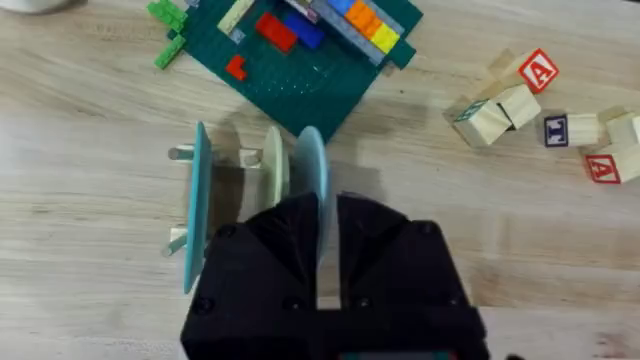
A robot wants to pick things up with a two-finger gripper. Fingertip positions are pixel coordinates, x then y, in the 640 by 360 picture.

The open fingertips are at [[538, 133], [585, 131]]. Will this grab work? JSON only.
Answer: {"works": true}

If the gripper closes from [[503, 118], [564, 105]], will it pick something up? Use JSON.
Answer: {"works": false, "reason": "slips"}

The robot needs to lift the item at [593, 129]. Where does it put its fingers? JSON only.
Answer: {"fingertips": [[554, 104], [558, 159]]}

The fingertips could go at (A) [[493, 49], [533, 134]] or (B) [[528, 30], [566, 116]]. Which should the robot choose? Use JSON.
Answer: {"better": "A", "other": "slips"}

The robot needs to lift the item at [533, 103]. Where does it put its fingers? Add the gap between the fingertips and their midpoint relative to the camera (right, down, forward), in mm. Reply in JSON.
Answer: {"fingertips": [[481, 82], [523, 130]], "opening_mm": 61, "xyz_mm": [166, -64, 341]}

